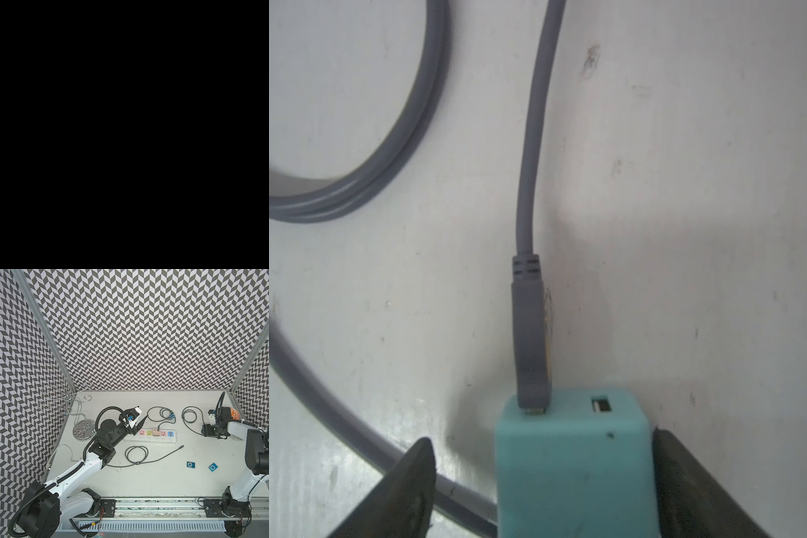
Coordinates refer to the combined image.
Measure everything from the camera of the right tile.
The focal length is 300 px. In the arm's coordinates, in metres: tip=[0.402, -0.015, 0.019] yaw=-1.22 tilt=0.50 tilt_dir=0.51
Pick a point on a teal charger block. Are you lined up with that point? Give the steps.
Teal charger block: at (573, 476)
Spot straight below the gripper: (533, 452)
Gap right in the image ~ 0.010 m
Gap up in the image ~ 0.005 m (measured in the arm's xy plane; from this camera angle, the point appears below the landing spot)
Image right, in the arm's axes = (cos(yaw), sin(yaw)) = (cos(-1.22), sin(-1.22)) = (0.344, -0.939)
Image up, in the arm's axes = (-sin(yaw), cos(yaw)) = (0.939, 0.344)
Move = gap right * image right + gap up * image up = 0.010 * (0.344, -0.939) + 0.005 * (0.939, 0.344) = (0.008, -0.008) m
Goal = tip + move = (0.402, -0.015) + (0.008, -0.008) = (0.410, -0.023) m
Distance to move = sqrt(0.008**2 + (-0.008)**2) = 0.011 m
Lined up (within 0.02 m)? 0.011 < 0.02, so yes
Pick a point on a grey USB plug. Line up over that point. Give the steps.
Grey USB plug: at (529, 325)
Spot straight below the gripper: (533, 452)
Gap right in the image ~ -0.002 m
Gap up in the image ~ 0.039 m
Image right, in the arm's axes = (cos(yaw), sin(yaw)) = (cos(-1.22), sin(-1.22)) = (0.344, -0.939)
Image up, in the arm's axes = (-sin(yaw), cos(yaw)) = (0.939, 0.344)
Move = gap right * image right + gap up * image up = -0.002 * (0.344, -0.939) + 0.039 * (0.939, 0.344) = (0.036, 0.015) m
Goal = tip + move = (0.402, -0.015) + (0.036, 0.015) = (0.438, 0.000) m
Distance to move = sqrt(0.036**2 + 0.015**2) = 0.039 m
Lined up already (within 0.02 m)? 0.039 >= 0.02, so no
